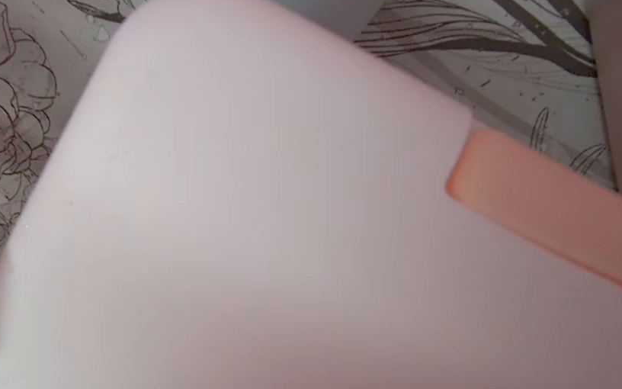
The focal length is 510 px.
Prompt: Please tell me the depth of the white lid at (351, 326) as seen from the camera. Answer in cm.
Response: 10.1

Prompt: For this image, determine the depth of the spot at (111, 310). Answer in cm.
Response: 9.2

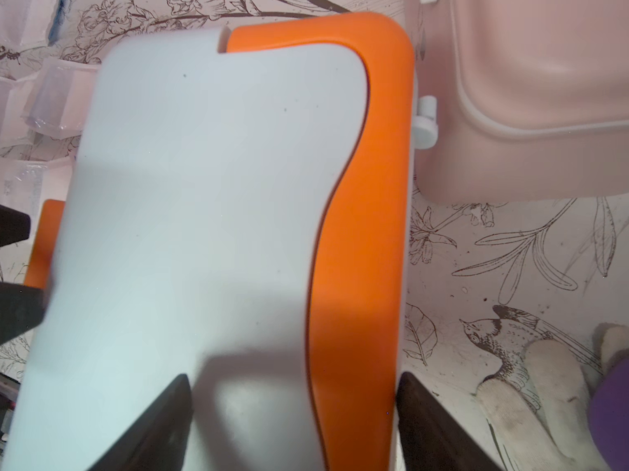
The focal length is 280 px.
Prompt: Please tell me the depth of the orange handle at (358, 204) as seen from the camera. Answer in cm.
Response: 9.6

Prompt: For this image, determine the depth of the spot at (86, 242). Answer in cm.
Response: 11.3

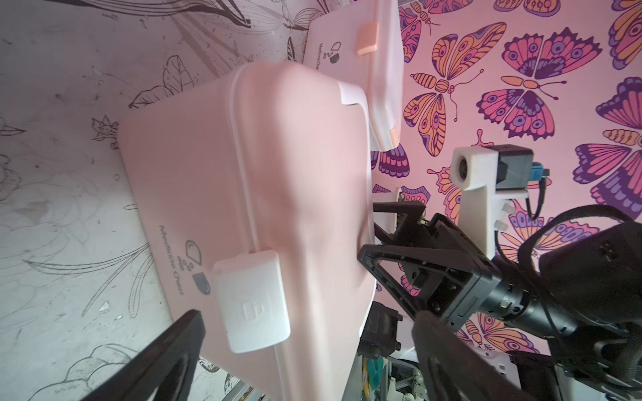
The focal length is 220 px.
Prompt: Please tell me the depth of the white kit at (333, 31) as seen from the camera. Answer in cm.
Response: 38.2

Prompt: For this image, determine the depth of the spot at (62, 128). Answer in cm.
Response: 14.3

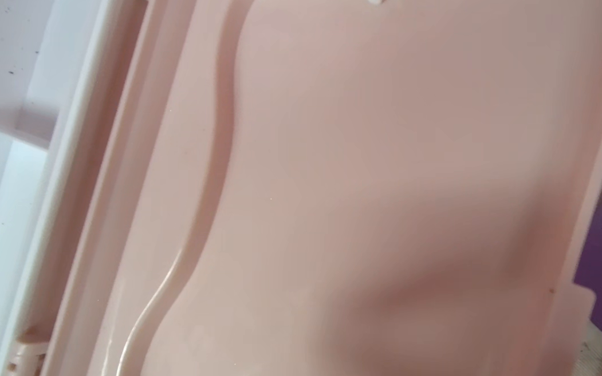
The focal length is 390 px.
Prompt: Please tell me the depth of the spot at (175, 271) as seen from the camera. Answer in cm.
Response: 14.4

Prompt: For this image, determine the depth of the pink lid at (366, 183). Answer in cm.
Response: 11.7

